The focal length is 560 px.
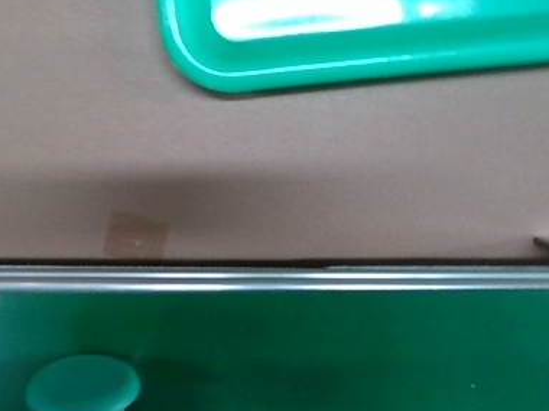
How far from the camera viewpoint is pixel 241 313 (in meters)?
0.206

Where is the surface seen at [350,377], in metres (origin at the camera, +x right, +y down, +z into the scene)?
(0.028, 0.065, 0.213)

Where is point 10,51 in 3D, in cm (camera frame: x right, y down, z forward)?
(-12.2, -7.2, 25.1)

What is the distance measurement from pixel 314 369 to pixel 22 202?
16.1cm

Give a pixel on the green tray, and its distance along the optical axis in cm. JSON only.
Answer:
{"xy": [424, 36], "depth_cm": 24.9}

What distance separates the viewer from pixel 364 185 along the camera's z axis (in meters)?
0.271

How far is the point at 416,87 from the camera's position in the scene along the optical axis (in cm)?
26.5

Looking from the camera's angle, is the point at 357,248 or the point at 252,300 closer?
the point at 252,300

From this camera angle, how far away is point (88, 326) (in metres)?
0.203

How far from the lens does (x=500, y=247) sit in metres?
0.280

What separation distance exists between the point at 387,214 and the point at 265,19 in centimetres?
10.6

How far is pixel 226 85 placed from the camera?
235 millimetres

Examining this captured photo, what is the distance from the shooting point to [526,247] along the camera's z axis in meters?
0.281

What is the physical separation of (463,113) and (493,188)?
0.126ft

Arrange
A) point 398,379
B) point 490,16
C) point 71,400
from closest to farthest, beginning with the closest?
point 71,400 → point 398,379 → point 490,16

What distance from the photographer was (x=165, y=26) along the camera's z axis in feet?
0.758

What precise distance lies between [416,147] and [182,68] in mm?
114

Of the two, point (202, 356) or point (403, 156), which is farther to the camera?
point (403, 156)
